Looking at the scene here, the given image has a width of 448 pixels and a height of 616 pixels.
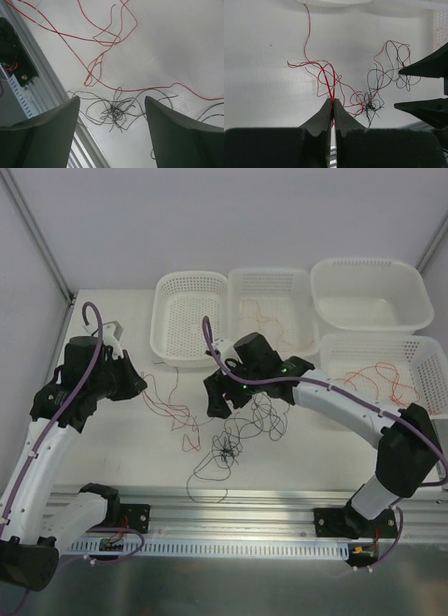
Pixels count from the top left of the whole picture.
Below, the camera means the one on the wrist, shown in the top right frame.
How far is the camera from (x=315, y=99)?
37.0cm

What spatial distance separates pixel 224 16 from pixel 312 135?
0.360m

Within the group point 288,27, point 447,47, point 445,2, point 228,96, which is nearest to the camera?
point 447,47

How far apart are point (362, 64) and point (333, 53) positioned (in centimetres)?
9.3

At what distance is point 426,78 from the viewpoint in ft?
1.726

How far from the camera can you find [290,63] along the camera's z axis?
34.1 cm

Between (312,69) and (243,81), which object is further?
(312,69)

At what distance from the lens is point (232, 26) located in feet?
0.961

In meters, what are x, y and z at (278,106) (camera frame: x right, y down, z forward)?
(-0.133, 0.053, 0.337)

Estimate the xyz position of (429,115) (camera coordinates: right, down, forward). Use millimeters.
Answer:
(151, 51, 234)

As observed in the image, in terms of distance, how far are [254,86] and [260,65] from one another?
0.047 m

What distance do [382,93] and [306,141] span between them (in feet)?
1.456

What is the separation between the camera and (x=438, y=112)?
22.0 centimetres

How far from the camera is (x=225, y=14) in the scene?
287 millimetres

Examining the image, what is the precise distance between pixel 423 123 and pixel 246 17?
0.632m

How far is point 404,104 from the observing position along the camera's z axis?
249mm

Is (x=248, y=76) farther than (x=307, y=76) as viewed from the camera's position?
No

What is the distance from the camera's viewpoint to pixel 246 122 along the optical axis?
314 millimetres

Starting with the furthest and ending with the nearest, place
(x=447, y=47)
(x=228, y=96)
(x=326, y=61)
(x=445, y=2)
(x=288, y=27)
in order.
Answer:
1. (x=445, y=2)
2. (x=326, y=61)
3. (x=288, y=27)
4. (x=228, y=96)
5. (x=447, y=47)

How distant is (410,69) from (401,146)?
285 mm

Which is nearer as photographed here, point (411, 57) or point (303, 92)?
point (303, 92)

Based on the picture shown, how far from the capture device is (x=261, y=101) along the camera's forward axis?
1.057 ft

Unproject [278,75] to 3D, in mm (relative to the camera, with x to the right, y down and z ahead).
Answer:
(-132, -21, 333)
